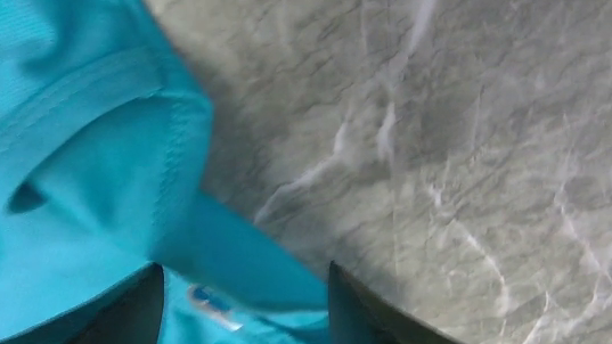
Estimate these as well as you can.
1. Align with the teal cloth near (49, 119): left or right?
Left
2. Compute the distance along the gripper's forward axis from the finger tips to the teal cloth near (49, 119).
0.013m
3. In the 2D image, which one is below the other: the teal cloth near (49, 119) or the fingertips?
The fingertips
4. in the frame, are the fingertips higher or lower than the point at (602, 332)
Higher
